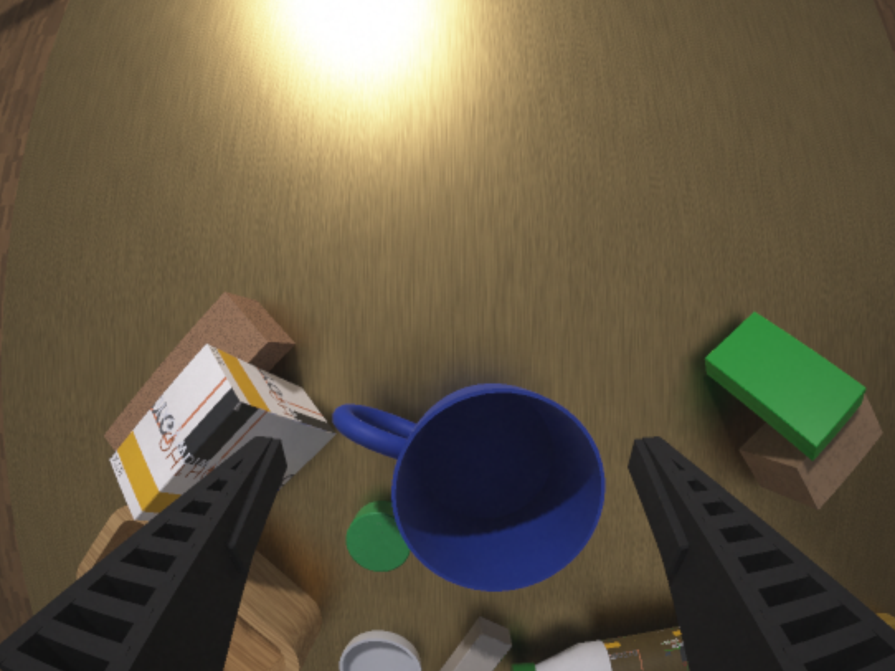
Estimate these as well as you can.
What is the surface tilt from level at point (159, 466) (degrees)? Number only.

24

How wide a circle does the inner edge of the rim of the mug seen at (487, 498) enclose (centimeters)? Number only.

8.3

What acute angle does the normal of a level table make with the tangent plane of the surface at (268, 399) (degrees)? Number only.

0

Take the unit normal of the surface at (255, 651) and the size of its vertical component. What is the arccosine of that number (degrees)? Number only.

0

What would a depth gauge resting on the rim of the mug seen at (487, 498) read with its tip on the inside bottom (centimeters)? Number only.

8.3

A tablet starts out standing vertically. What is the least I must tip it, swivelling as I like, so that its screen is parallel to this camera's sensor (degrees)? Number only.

88

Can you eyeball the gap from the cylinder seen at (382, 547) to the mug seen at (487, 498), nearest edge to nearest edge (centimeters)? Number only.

1.6

